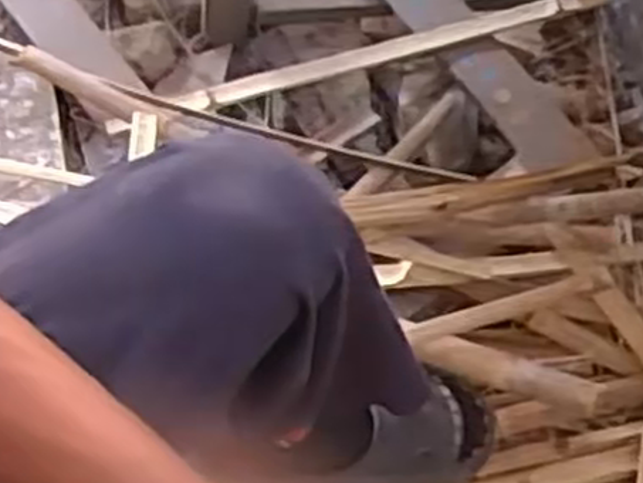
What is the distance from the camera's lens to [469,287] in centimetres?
101.9

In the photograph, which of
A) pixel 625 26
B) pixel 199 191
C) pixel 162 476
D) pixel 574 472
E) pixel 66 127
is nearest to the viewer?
pixel 162 476

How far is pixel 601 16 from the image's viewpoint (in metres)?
1.220

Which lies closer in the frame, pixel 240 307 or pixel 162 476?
pixel 162 476

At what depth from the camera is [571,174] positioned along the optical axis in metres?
1.056

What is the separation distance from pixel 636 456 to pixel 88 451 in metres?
0.723

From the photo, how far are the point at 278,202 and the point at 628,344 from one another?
0.651 metres

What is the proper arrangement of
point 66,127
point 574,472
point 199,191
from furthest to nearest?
1. point 66,127
2. point 574,472
3. point 199,191

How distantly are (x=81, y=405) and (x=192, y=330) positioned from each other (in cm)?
8.9

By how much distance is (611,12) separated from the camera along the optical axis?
1215mm

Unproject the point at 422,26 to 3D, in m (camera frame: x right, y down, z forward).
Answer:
(0.110, -0.237, 1.169)

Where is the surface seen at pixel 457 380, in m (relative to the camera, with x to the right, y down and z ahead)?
(0.126, 0.129, 0.968)

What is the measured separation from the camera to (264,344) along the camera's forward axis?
0.494m

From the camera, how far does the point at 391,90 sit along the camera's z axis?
118.5 cm

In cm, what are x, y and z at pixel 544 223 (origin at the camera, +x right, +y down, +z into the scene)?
(21.8, -1.7, 103.7)

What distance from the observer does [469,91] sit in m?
1.103

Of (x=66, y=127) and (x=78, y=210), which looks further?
(x=66, y=127)

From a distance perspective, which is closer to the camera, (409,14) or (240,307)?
(240,307)

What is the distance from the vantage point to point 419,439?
0.921 metres

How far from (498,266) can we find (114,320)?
62.3cm

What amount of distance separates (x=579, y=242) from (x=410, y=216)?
19.2 centimetres

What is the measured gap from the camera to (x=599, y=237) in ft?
3.498

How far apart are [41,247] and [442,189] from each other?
0.547m
